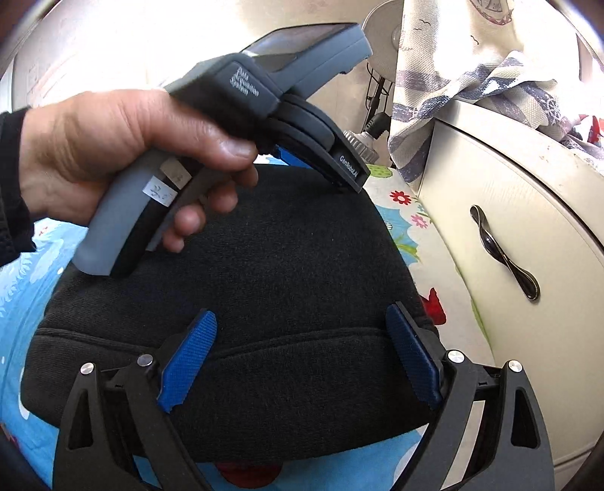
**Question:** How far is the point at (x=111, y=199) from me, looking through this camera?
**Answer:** 3.4 in.

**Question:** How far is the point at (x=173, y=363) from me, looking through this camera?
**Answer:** 2.7 in.

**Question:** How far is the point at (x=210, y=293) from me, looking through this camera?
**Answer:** 5.0 in.

